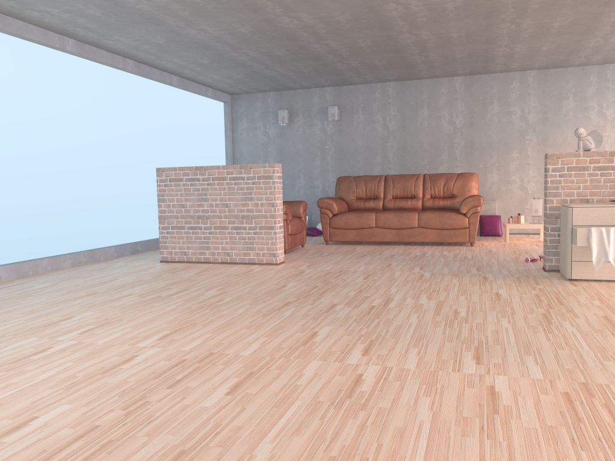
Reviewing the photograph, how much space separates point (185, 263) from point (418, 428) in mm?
4459

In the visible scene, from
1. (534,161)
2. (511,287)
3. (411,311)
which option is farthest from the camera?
(534,161)

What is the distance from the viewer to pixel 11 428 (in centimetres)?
184

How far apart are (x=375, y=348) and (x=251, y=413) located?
913 mm

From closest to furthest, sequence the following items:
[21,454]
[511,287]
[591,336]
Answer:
[21,454] → [591,336] → [511,287]

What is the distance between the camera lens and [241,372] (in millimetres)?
2340

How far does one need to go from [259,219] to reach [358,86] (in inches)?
164

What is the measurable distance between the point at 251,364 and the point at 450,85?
703cm

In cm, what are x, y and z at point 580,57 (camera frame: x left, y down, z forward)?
(-371, -235, 723)

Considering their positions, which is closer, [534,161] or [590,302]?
[590,302]

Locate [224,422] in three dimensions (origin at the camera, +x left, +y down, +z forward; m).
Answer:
(0.29, 0.66, 1.84)

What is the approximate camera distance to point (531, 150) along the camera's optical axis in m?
8.07

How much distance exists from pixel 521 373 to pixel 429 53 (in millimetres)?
5419

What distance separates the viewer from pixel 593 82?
774cm

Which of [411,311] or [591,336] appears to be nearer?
[591,336]

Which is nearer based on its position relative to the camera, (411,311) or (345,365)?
(345,365)

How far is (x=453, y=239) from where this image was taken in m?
6.84

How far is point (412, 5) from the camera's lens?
4951mm

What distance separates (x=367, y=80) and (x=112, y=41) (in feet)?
13.2

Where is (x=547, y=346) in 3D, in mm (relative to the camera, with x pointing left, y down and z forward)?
(-1174, 569, 2606)

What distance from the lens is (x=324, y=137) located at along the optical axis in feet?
29.7

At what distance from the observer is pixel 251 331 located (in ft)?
9.86

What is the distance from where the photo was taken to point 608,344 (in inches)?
103
